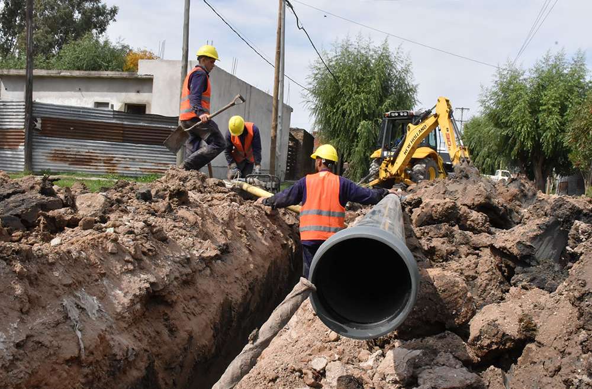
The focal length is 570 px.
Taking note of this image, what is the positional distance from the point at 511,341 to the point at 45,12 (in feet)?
131

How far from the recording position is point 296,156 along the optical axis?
29.4 metres

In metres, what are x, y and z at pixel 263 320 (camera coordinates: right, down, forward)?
(-0.38, 1.45, 6.54)

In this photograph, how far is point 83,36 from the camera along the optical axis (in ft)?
111

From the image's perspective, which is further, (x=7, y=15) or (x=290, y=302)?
(x=7, y=15)

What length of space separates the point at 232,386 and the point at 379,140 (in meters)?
12.4

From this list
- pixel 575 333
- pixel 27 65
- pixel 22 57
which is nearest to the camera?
pixel 575 333

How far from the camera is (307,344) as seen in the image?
4.64m

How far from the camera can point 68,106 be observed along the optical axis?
13789 millimetres

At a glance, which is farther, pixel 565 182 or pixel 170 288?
pixel 565 182

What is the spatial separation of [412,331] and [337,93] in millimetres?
24159

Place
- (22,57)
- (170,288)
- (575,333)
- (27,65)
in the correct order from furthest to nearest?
1. (22,57)
2. (27,65)
3. (170,288)
4. (575,333)

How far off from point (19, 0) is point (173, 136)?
34.8m

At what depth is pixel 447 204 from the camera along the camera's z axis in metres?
6.68

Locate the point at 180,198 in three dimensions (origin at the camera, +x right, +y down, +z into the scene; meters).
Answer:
(-1.22, 0.05, 6.04)

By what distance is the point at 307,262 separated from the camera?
19.9 ft

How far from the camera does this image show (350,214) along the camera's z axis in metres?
8.36

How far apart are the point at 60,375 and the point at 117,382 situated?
484 mm

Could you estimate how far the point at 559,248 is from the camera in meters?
5.54

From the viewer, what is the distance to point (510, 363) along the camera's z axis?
4062mm

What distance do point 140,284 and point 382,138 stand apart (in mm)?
11824

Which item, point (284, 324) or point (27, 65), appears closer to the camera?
point (284, 324)

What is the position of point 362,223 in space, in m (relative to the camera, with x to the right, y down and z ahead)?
(0.42, 0.19, 3.65)
